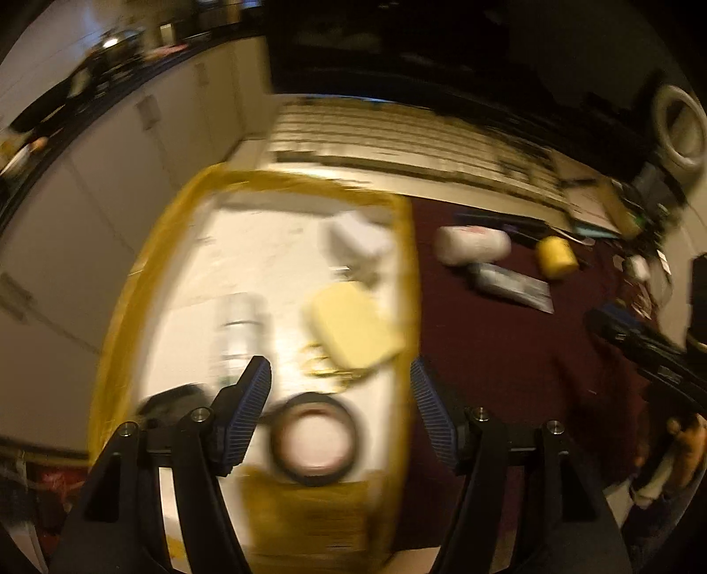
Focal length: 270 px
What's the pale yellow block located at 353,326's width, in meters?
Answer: ~0.045 meters
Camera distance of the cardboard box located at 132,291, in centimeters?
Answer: ~15.1 centimeters
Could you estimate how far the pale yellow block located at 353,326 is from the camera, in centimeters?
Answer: ~17.2 centimeters
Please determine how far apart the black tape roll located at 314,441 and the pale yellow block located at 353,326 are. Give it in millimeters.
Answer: ~77 millimeters
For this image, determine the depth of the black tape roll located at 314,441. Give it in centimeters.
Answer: ~14.8 centimeters
